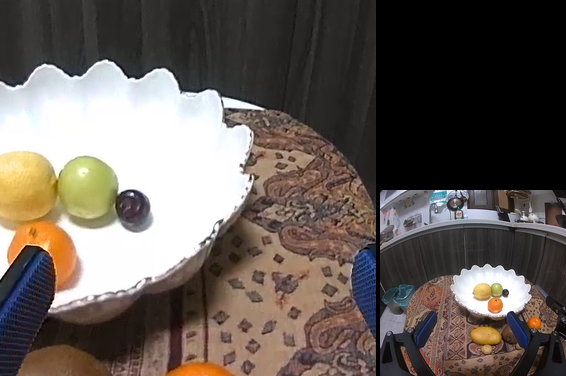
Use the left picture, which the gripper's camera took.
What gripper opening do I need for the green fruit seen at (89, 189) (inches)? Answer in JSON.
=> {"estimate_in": 2}
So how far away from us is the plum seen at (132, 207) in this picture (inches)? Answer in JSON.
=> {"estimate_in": 12}
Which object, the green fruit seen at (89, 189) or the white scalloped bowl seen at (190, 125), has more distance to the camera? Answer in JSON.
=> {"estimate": "white scalloped bowl"}
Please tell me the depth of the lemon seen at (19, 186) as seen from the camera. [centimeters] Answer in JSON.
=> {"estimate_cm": 29}
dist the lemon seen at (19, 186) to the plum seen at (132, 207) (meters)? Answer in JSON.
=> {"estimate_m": 0.08}
